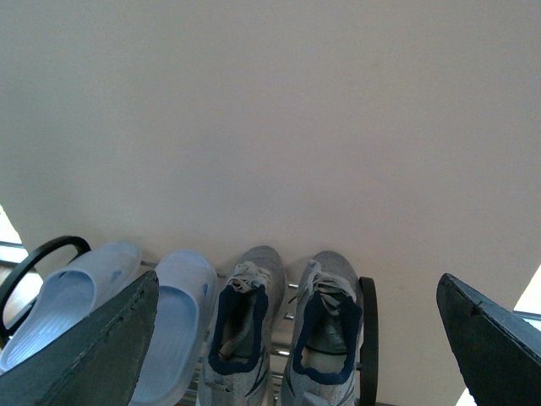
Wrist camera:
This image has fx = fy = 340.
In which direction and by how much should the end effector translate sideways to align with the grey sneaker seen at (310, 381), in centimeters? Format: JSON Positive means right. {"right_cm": 2.7}
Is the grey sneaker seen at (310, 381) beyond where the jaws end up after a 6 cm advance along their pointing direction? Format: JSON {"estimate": true}
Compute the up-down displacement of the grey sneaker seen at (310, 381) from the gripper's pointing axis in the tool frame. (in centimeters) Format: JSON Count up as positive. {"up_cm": -21.4}
